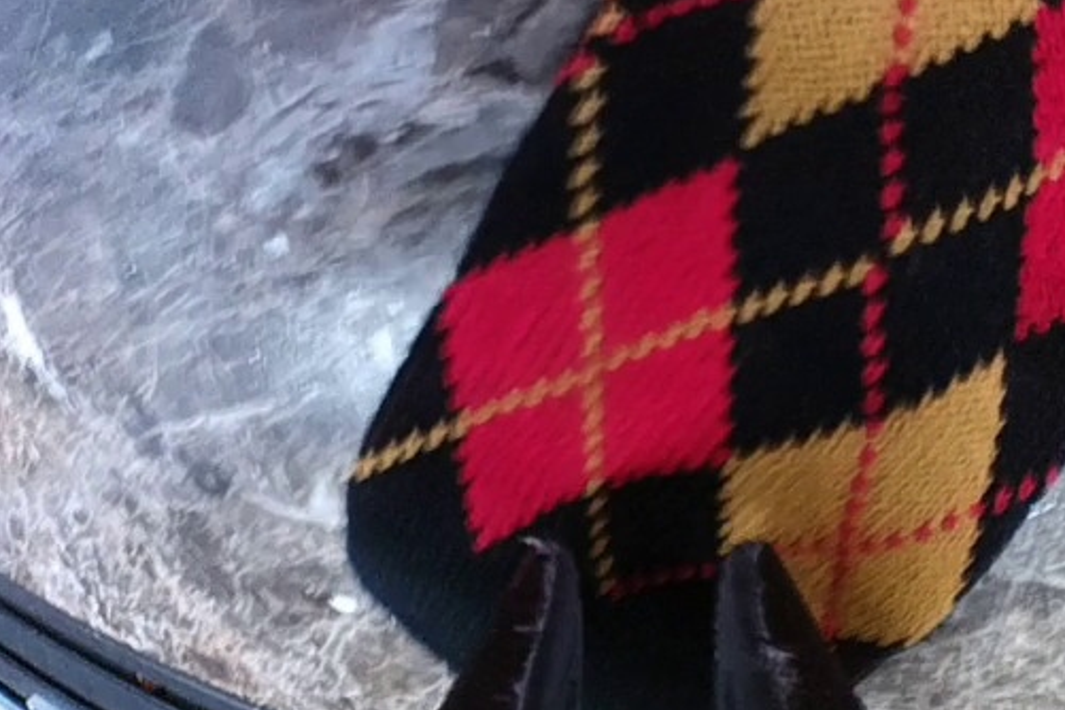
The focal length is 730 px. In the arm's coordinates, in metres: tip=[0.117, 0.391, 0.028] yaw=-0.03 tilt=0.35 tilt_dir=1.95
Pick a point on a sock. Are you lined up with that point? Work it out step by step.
Sock: pixel (868, 179)
Where the gripper would land: (664, 537)
Error right in the image ≈ 0.022 m
Error up in the image ≈ 0.046 m
Image right, in the arm's axes = (cos(yaw), sin(yaw)) = (cos(-0.03), sin(-0.03)) = (1.000, -0.030)
Image up, in the arm's axes = (-sin(yaw), cos(yaw)) = (0.030, 1.000)
Move = error right * image right + error up * image up = 0.022 * (1.000, -0.030) + 0.046 * (0.030, 1.000) = (0.023, 0.045) m
New position = tip + move = (0.117, 0.391) + (0.023, 0.045) = (0.140, 0.436) m
Length of the move = sqrt(0.023^2 + 0.045^2) = 0.051 m
Lined up (within 0.02 m)? 0.051 >= 0.02, so no
